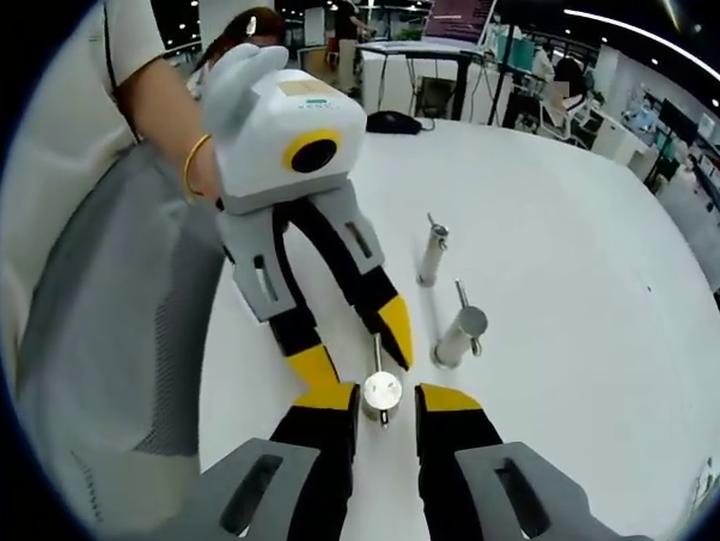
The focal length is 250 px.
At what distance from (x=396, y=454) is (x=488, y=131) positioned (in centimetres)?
60.3

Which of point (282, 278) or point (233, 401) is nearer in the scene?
point (282, 278)

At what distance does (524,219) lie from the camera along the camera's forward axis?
275mm

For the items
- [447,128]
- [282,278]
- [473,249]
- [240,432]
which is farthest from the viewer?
[447,128]

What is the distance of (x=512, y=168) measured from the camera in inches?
14.02

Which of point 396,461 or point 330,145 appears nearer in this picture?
point 330,145

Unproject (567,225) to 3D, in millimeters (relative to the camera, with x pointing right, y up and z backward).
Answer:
(295, 67, -271)

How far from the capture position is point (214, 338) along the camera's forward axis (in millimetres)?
197

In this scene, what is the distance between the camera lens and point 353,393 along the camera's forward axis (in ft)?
0.326

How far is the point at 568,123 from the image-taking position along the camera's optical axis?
52.10 inches

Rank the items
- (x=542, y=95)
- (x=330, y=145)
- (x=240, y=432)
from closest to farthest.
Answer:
(x=330, y=145) < (x=240, y=432) < (x=542, y=95)

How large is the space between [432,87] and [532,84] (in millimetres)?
937

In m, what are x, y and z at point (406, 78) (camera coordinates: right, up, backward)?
(0.310, 1.438, -1.478)

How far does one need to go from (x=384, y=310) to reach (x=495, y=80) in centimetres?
208.9

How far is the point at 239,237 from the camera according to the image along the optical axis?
12.2 centimetres

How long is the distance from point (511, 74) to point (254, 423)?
7.619 ft

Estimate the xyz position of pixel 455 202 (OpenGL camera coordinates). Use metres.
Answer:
(0.117, 0.085, -0.293)

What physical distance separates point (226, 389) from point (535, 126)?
8.467 ft

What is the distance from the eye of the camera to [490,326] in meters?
0.194

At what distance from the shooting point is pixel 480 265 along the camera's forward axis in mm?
234

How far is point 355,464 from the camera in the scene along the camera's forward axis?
13.7cm

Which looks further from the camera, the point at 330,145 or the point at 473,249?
the point at 473,249

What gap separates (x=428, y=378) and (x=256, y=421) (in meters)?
0.136
